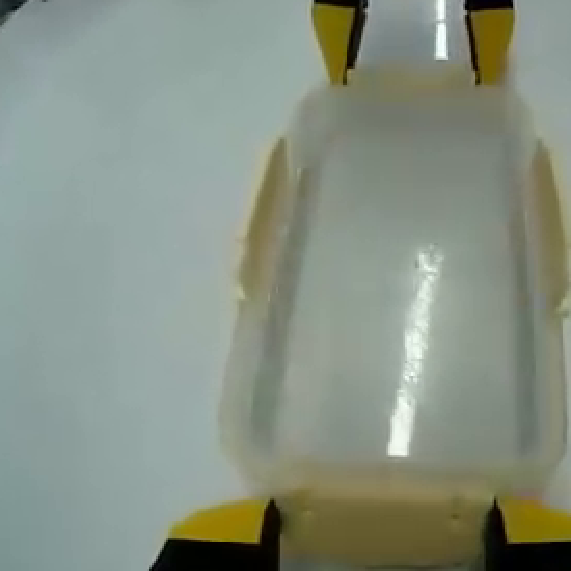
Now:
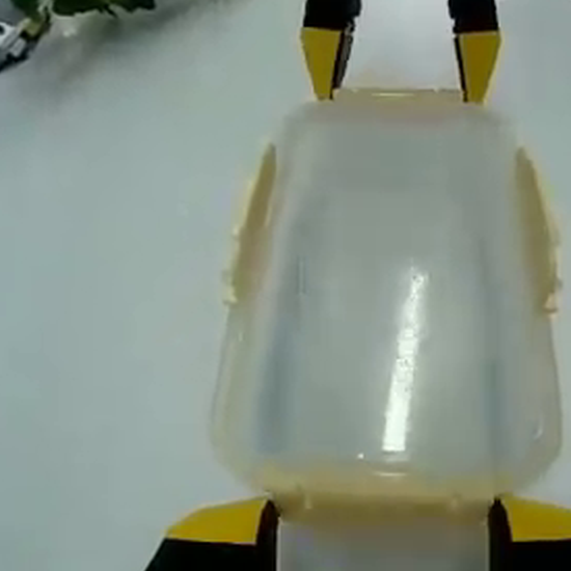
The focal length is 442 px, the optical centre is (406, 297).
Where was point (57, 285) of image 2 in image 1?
[174, 37]
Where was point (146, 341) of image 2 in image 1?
[256, 37]
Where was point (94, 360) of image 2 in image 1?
[210, 54]
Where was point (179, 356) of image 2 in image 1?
[283, 38]
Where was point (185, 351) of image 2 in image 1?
[288, 35]
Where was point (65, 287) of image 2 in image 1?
[182, 35]
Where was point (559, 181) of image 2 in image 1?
out of view
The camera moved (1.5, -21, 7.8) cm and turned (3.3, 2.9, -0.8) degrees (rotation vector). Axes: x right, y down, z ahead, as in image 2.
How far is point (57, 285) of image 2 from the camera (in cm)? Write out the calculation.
In image 1: (174, 37)
Lens distortion: too large to triangulate
Depth by eye ≈ 22.9 cm
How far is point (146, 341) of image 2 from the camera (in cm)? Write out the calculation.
In image 1: (256, 37)
Lens distortion: too large to triangulate
Depth by eye ≈ 21.2 cm
